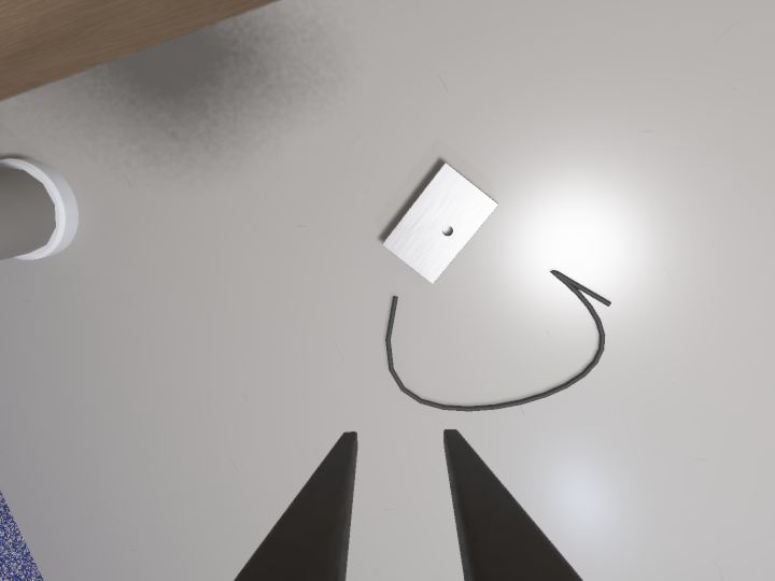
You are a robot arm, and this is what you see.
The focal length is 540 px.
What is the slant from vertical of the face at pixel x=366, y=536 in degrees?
90
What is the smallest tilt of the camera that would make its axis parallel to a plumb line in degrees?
16
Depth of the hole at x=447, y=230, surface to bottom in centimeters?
1.0
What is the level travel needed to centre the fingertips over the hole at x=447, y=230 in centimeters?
0.5
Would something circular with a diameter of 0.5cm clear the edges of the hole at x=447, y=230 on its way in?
yes
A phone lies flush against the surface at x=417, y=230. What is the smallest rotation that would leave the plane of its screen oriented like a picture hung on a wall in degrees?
90
